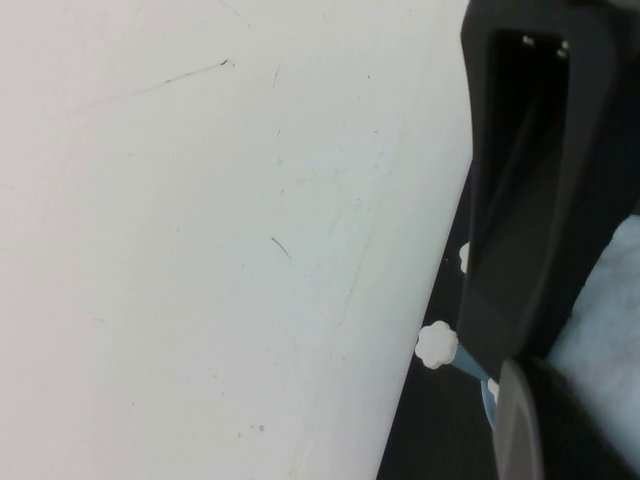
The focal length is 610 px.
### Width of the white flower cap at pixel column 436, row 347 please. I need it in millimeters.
29 millimeters.

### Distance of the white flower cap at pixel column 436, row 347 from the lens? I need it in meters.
0.404 meters.

